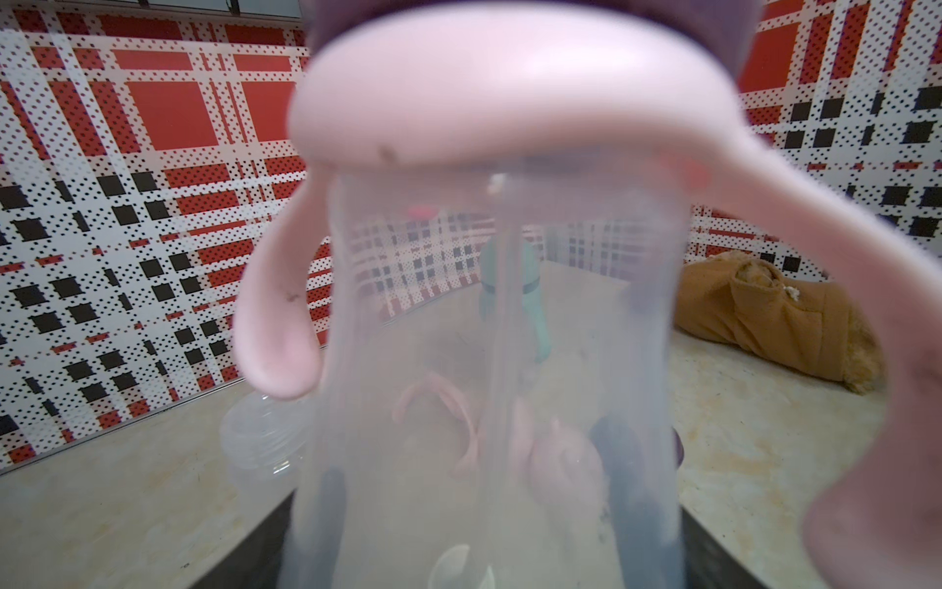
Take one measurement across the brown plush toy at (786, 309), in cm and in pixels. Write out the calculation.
Real size ≈ 9.0 cm
Edges: (769, 359), (797, 280)
Size in pixels = √((797 − 769)² + (359 − 280)²) = 84 px
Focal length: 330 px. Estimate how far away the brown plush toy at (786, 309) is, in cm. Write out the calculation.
Depth = focal length × real size ÷ size in pixels = 330 × 9.0 ÷ 84 = 35.4 cm
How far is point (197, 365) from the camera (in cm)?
51.6
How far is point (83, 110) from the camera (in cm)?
37.3
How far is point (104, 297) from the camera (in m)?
0.431
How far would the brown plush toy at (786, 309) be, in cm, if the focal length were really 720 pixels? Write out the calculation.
Depth = focal length × real size ÷ size in pixels = 720 × 9.0 ÷ 84 = 77.1 cm
